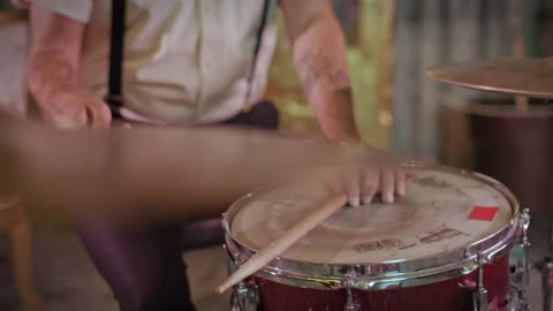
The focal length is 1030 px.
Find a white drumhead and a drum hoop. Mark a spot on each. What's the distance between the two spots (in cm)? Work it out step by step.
White drumhead: at (378, 224), depth: about 137.3 cm
Drum hoop: at (384, 268), depth: about 125.8 cm
Offset across the image: about 4.7 cm
Depth offset = 137.3 - 125.8 = 11.5 cm
Straight-line distance = sqrt(offset across the image^2 + depth offset^2) = sqrt(4.7^2 + 11.5^2) = 12.4 cm
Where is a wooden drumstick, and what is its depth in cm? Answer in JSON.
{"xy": [285, 241], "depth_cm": 127.8}
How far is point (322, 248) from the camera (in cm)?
131.1
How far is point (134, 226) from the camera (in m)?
1.610
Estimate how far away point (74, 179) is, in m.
1.320
